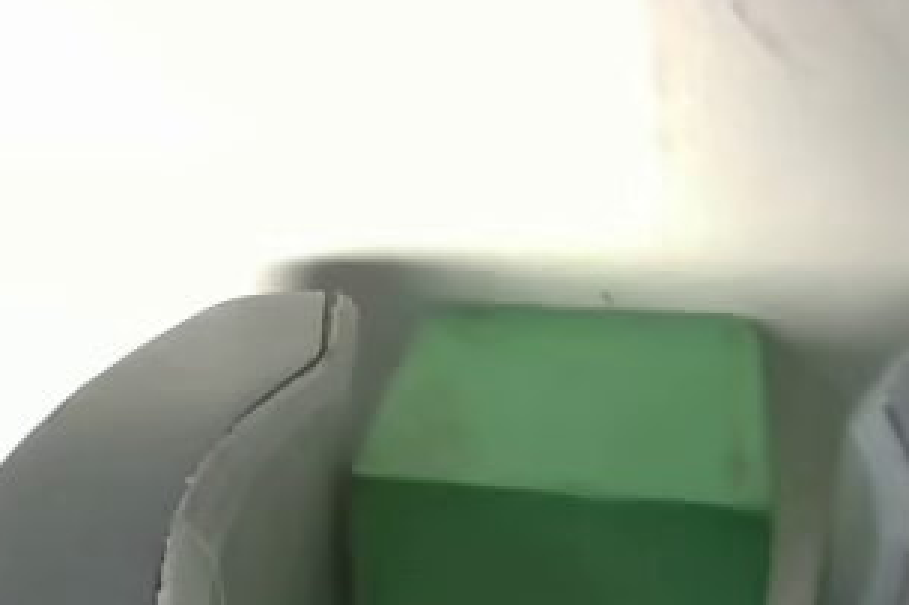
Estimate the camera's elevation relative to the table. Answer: 5.0 inches.
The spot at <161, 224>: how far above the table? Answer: 0.0 inches.
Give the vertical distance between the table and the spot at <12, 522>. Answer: 2.6 inches.
